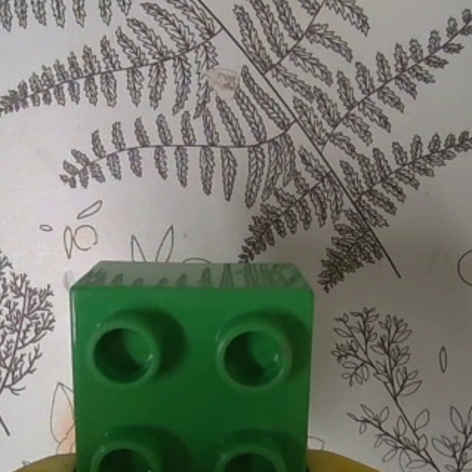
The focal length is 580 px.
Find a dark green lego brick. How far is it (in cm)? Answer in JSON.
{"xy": [193, 415], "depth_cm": 7.9}
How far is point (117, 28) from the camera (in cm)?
12.7
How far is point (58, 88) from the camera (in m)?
0.13
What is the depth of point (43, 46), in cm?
13.0
